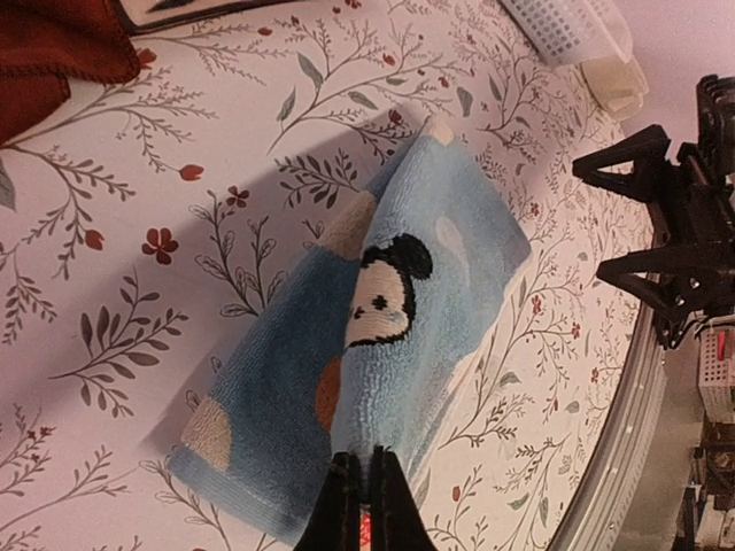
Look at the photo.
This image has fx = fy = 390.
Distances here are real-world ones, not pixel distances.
What's the straight distance from point x=191, y=398 over to point x=580, y=241? Reply in plain English.
=> Just about 0.381 m.
Point x=580, y=241 and point x=277, y=521: which one is nearer to the camera? Reply in plain English.
=> I'd say point x=277, y=521.
Is point x=191, y=398 set back farther from the camera than point x=316, y=134?
=> No
Looking at this photo, what's the depth of point x=534, y=340? Reply in plain English.
=> About 0.293 m from the camera.
How much distance lies between point x=534, y=340 and point x=291, y=331, point to point? Reply in plain English.
=> approx 0.209 m
Not the pixel distance, the real one: how far is point x=277, y=521 from point x=172, y=59? Reply in plain English.
=> About 0.242 m.
In this picture, how far from the camera is point x=291, y=331? Reply in plain English.
=> Point x=291, y=331 sits about 0.175 m away.
what is distance of point x=172, y=59 to the camera
Reply in plain English.
=> Roughly 0.175 m from the viewpoint.
